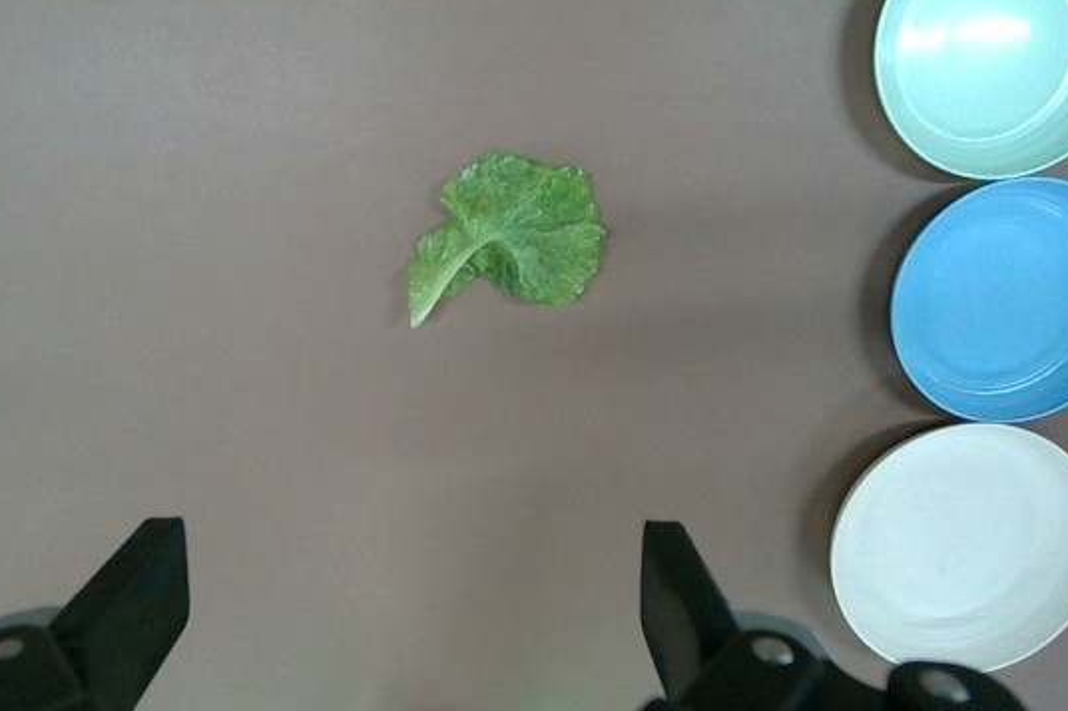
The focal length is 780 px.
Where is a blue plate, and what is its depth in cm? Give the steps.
Position in the image: (999, 299)
Edges: (991, 184), (991, 421)
Size in pixels = 421 - 184 = 237 px
Physical size ≈ 19.4 cm
Distance from the camera = focal length * physical size / size in pixels = 780 * 19.4 / 237 = 63.8 cm
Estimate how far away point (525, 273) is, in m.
0.597
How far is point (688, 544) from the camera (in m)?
0.138
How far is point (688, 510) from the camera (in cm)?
65.9
